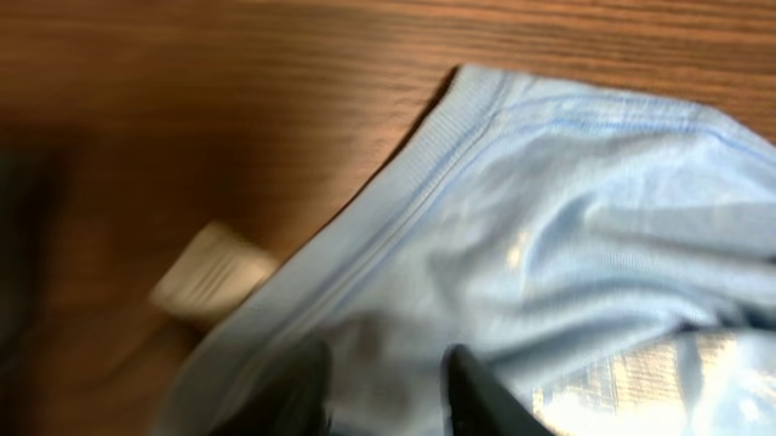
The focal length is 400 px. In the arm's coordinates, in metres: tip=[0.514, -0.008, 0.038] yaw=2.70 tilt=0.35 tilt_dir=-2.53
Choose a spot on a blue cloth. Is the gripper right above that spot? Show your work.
Blue cloth: at (555, 237)
Where the gripper would land: (365, 299)
Error right in the picture ≈ 0.070 m
Error up in the picture ≈ 0.020 m
Picture right, in the arm's axes = (cos(yaw), sin(yaw)) = (cos(2.70), sin(2.70)) = (-0.904, 0.427)
Picture up, in the arm's axes = (-sin(yaw), cos(yaw)) = (-0.427, -0.904)
Move = error right * picture right + error up * picture up = 0.070 * (-0.904, 0.427) + 0.020 * (-0.427, -0.904) = (-0.072, 0.012) m
New position = tip + move = (0.514, -0.008) + (-0.072, 0.012) = (0.442, 0.004) m
Length of the move = sqrt((-0.072)^2 + 0.012^2) = 0.073 m
Lined up (within 0.02 m)? 0.073 >= 0.02, so no
